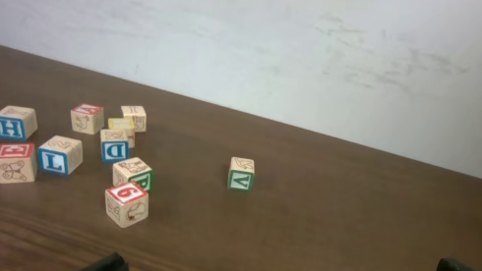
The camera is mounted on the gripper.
Find the true width of the pale block seen at [126, 196]. A rough figure will do.
4 centimetres
Which object lies further away from the lens, the pale block seen at [126, 196] or the yellow-faced cube seen at [117, 123]?
the yellow-faced cube
